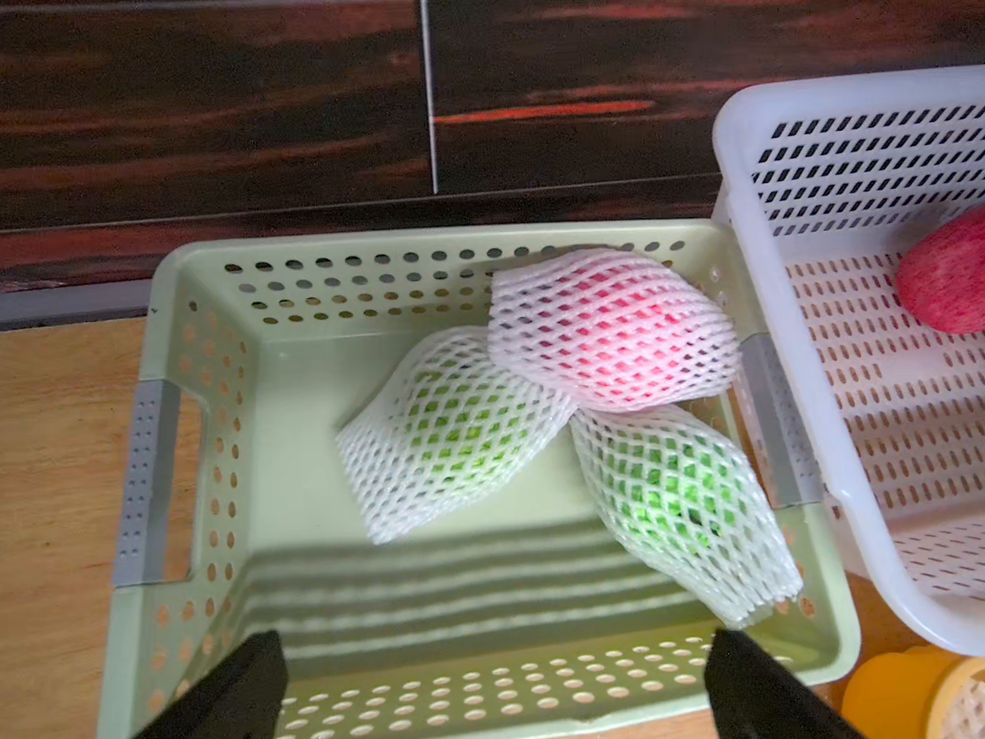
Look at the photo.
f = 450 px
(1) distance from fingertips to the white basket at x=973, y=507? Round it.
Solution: 37 centimeters.
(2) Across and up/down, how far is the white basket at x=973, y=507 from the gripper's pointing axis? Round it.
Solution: Right by 32 centimeters and down by 10 centimeters.
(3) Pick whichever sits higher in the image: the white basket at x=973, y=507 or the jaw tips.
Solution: The white basket at x=973, y=507.
